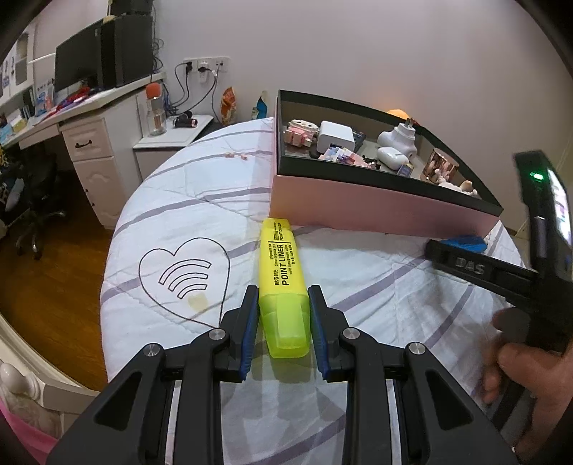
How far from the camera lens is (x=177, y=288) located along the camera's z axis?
125mm

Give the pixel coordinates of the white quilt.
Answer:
(172,200)

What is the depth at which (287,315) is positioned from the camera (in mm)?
99

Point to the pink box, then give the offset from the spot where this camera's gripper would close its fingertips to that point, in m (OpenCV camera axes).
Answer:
(358, 204), offset (0.060, -0.059, 0.032)

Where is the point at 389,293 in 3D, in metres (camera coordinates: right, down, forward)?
(0.079, 0.043, 0.144)

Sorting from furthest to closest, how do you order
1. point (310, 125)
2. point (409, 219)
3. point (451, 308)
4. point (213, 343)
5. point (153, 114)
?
point (153, 114) → point (310, 125) → point (409, 219) → point (451, 308) → point (213, 343)

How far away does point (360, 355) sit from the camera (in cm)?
6.4

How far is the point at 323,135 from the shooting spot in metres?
0.215

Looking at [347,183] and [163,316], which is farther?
[347,183]

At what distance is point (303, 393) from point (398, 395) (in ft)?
0.186

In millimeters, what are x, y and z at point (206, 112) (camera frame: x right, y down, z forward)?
(-426, -696, 1063)

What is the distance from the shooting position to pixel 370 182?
150 mm

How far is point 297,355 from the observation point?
0.095 metres

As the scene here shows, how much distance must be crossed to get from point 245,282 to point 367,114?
0.341 m

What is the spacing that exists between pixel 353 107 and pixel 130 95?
95.4 centimetres

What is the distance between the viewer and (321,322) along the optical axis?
0.084 metres

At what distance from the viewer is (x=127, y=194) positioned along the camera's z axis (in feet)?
2.759

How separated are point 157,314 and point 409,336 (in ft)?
0.537

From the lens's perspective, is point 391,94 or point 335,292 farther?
point 391,94
